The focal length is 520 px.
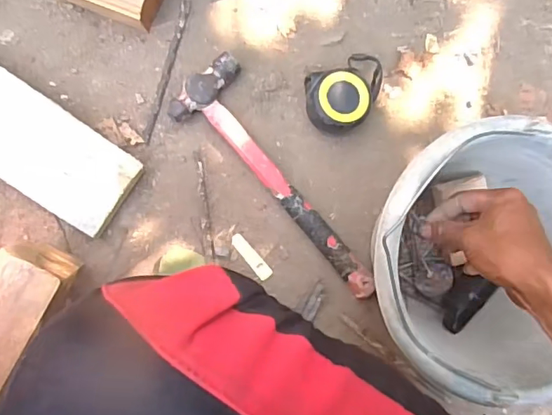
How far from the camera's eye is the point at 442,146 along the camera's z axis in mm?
473

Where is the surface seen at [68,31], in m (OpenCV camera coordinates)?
(-0.229, -0.193, 0.569)

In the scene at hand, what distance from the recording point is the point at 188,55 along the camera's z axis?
23.19 inches

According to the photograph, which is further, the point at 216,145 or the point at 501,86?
the point at 501,86

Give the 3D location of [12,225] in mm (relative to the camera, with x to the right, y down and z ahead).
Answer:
(-283, 20, 554)

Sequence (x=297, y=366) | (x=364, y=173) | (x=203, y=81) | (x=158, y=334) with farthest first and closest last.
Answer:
(x=364, y=173), (x=203, y=81), (x=297, y=366), (x=158, y=334)

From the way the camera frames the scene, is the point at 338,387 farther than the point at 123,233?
No

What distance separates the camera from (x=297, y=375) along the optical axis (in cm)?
19.6

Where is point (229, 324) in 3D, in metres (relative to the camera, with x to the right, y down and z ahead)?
(-0.018, 0.044, 0.194)

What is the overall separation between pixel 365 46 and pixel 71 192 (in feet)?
1.22

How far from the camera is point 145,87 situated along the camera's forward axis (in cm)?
57.9

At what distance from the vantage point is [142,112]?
1.901ft

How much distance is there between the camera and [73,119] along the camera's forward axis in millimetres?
536

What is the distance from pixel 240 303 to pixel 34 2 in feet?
1.64

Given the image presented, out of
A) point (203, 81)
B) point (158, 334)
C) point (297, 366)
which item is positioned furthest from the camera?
point (203, 81)

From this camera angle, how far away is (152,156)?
0.58 meters

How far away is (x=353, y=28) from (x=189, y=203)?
0.28 meters

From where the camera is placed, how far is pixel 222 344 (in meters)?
0.18

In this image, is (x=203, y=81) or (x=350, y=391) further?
(x=203, y=81)

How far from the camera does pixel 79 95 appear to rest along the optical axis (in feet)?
1.87

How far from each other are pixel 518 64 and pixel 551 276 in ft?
1.15

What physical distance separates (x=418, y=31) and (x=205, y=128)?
0.937 feet

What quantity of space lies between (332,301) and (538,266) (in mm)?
247
